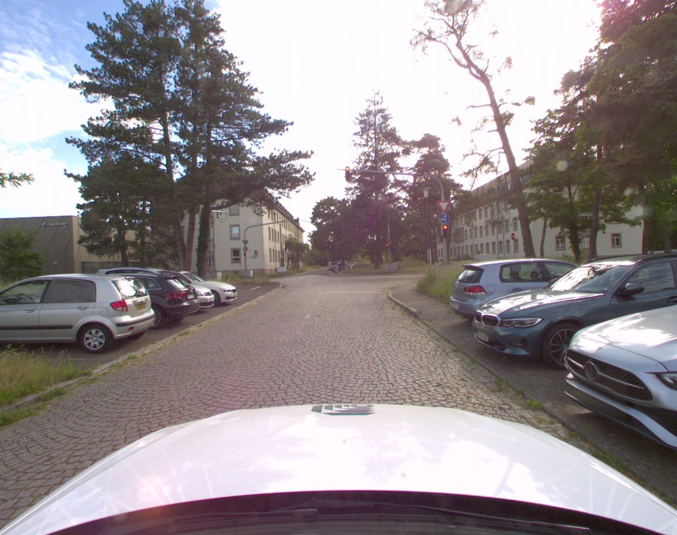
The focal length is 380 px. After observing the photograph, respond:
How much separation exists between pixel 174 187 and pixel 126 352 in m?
17.7

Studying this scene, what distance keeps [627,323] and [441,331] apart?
15.5 feet

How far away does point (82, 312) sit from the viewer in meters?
7.19

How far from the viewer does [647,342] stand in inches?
123

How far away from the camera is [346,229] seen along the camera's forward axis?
2043 inches

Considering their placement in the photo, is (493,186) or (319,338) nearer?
(319,338)

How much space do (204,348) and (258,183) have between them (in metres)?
19.1

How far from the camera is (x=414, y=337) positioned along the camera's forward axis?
25.4 ft

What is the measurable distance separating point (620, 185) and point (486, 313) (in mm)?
6235

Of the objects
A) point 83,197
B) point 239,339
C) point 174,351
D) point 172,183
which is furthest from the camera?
point 83,197

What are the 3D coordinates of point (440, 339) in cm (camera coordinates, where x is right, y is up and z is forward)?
(204, -143, 764)

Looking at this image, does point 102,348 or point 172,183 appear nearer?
point 102,348

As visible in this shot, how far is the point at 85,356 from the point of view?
7078 millimetres

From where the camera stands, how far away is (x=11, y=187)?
942 cm

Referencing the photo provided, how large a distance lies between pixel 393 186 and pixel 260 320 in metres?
38.8

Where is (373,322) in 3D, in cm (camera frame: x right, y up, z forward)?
(89, -136, 952)

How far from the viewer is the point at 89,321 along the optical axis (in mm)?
7166

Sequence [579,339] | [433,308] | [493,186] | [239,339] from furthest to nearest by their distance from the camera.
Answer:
[493,186]
[433,308]
[239,339]
[579,339]

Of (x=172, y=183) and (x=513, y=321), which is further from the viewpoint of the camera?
(x=172, y=183)

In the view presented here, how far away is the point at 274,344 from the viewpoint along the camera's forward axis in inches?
287

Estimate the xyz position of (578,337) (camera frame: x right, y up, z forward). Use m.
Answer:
(2.33, -0.67, 3.70)

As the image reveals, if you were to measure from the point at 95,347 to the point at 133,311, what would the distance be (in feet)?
2.96

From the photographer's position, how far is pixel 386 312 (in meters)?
11.6
